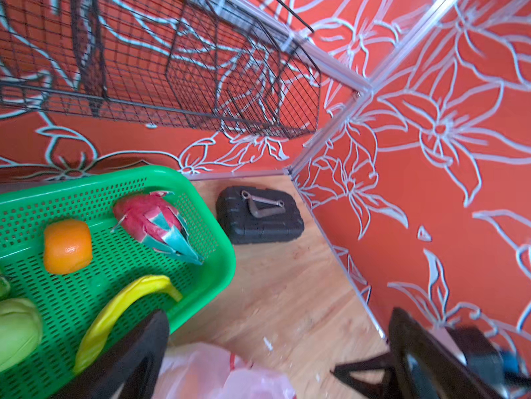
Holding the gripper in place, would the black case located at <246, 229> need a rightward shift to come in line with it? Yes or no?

Yes.

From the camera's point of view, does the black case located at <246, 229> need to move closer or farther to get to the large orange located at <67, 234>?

Closer.

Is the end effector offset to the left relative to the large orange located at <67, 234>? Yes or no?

No.

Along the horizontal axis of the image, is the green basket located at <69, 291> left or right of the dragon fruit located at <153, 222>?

Left.

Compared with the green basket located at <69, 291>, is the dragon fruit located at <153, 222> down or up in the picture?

Up.

